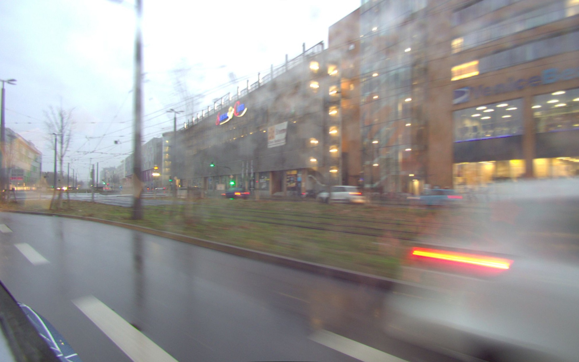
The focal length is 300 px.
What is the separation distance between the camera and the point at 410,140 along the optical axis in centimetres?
3978

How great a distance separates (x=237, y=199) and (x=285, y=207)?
12485mm

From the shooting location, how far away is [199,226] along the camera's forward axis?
988 centimetres

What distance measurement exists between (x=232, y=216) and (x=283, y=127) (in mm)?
40057

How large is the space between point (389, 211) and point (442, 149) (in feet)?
76.3

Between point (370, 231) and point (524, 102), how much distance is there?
97.9ft

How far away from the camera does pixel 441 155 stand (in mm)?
36424

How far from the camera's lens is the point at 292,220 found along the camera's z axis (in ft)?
47.3

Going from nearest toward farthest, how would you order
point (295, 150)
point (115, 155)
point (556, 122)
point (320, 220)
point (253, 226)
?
point (253, 226), point (320, 220), point (556, 122), point (115, 155), point (295, 150)

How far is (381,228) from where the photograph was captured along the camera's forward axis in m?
11.3

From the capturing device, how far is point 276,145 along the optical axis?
56632 mm

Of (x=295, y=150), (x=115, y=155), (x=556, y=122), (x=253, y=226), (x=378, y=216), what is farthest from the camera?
(x=295, y=150)

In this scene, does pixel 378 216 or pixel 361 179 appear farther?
pixel 361 179

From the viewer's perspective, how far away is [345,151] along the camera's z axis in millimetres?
49846

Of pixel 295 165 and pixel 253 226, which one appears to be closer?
pixel 253 226

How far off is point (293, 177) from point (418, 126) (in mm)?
21897

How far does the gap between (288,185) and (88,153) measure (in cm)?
3051

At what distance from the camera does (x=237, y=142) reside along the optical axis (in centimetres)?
7155

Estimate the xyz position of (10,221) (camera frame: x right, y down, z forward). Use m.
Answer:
(-12.12, 1.77, 13.30)

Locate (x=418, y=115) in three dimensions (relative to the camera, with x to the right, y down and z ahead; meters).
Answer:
(17.06, -7.99, 38.51)

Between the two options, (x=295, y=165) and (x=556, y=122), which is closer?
(x=556, y=122)

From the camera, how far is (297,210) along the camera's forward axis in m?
20.2

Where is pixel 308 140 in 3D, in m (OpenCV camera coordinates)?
(3.90, -6.40, 50.65)
